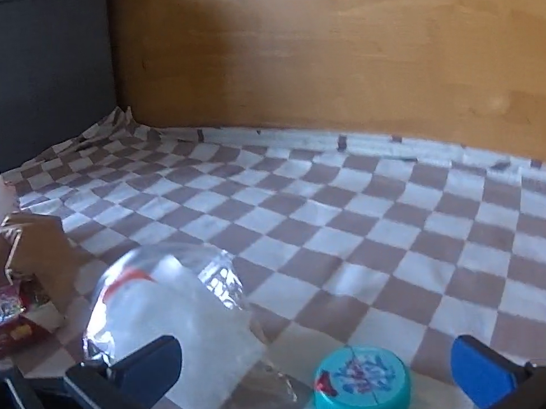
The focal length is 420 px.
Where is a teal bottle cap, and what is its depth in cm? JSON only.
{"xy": [363, 388], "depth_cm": 18.7}
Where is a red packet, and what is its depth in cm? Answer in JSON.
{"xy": [3, 329], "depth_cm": 21.0}
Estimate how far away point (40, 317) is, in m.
0.226
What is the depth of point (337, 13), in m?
0.443
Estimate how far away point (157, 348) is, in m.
0.108
